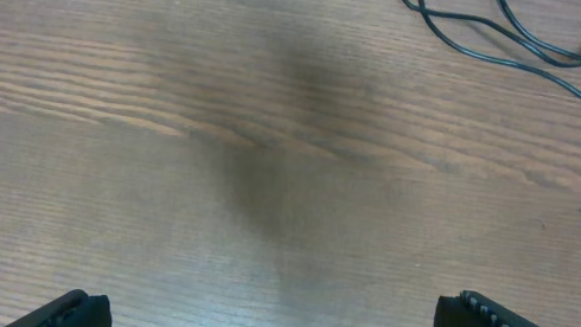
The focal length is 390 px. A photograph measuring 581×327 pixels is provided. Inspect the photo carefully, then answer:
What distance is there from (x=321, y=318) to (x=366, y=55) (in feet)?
0.793

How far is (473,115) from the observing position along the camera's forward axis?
0.363m

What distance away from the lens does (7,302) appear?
289 millimetres

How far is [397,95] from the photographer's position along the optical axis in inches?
14.32

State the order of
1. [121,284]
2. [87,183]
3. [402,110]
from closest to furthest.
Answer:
1. [121,284]
2. [87,183]
3. [402,110]

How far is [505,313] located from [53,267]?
32.6cm

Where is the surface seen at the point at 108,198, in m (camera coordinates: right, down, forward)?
(-0.154, 0.030, 0.319)

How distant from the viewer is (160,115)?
1.125 feet

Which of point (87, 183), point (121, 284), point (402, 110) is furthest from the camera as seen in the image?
point (402, 110)

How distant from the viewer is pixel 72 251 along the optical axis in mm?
304

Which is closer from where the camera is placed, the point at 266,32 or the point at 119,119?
the point at 119,119

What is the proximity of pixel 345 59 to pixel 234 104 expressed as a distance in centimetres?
11.4

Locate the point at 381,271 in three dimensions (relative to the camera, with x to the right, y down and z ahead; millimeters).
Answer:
(74, 89, 316)

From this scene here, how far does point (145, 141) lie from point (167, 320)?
152mm

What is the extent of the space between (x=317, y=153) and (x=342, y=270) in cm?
10.2

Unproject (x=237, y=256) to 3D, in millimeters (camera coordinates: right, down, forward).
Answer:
(-44, 76, 312)

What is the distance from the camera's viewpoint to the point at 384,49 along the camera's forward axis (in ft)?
1.237

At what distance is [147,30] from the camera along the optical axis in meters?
0.368

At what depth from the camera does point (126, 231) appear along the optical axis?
1.023ft

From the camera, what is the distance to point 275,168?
335mm

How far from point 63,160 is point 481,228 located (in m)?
0.365

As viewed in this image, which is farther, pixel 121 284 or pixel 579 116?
pixel 579 116
